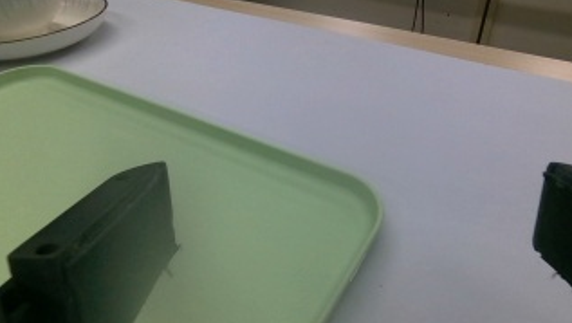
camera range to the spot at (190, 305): 0.190 m
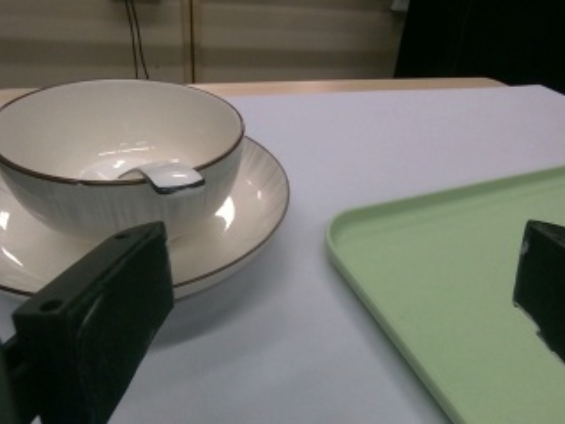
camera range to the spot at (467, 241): 0.259 m
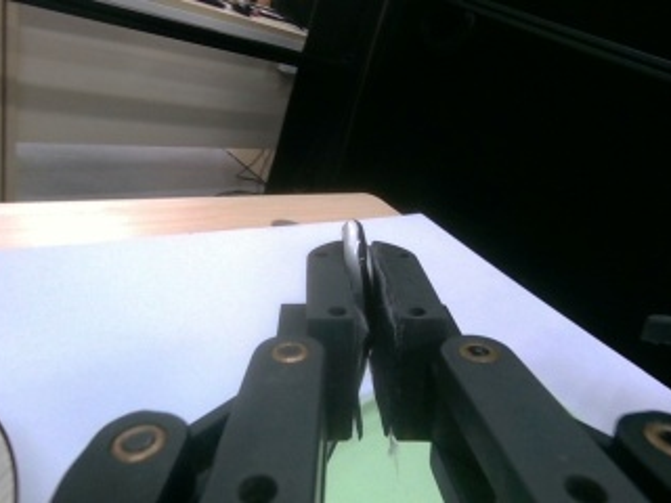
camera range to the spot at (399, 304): 0.082 m
